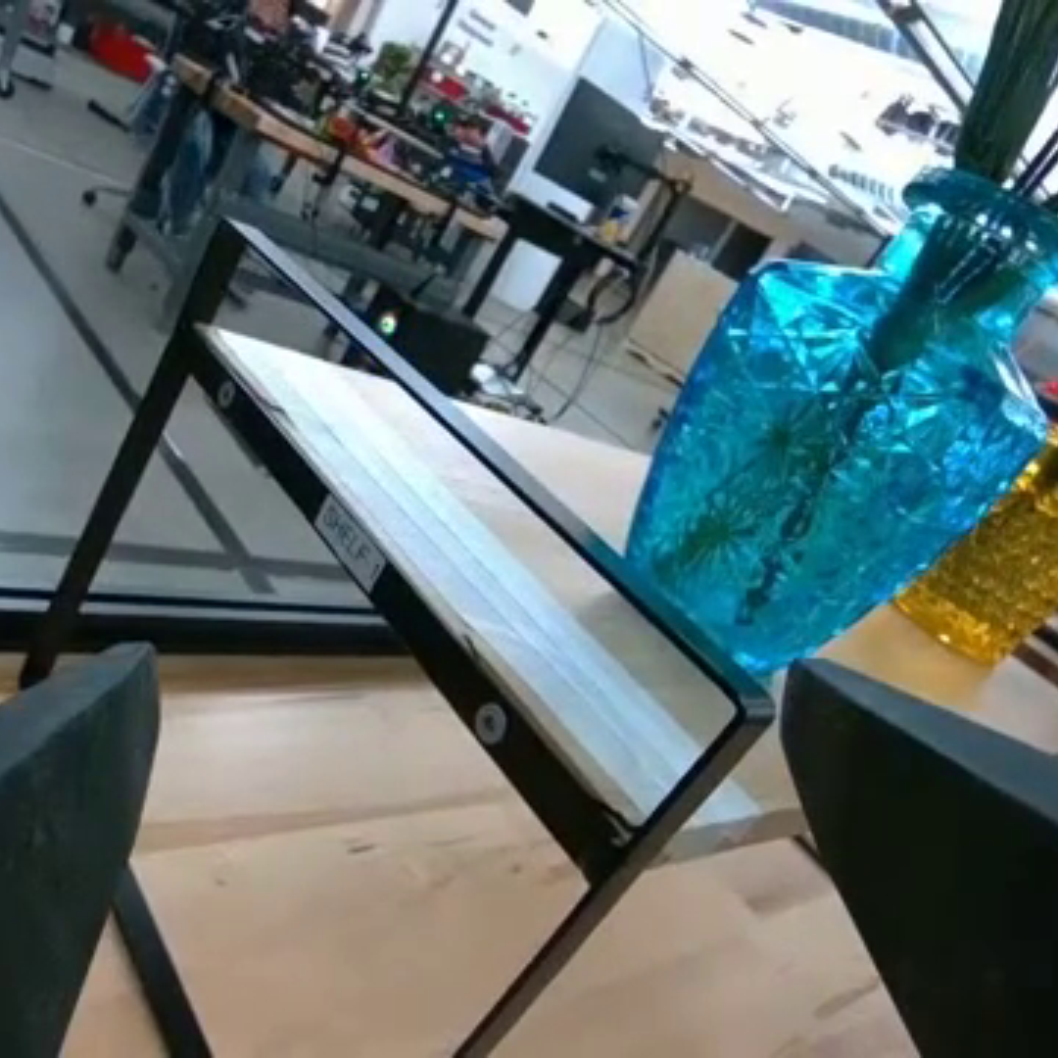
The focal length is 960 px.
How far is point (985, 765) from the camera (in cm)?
7.7
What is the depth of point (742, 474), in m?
0.23
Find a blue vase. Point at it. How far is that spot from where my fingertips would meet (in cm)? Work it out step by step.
Where the fingertips would meet: at (488, 703), depth ≈ 11.0 cm
Blue vase: at (836, 468), depth ≈ 22.1 cm
Ahead = object depth - fingertip depth = 22.1 - 11.0 = 11.1 cm
Right of the fingertips ≈ 9.2 cm
Down from the fingertips ≈ -3.5 cm
Straight-line distance = √(ahead² + right² + down²) = √(11.1² + 9.2² + (-3.5)²) = 14.8 cm
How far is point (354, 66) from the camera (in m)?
3.55
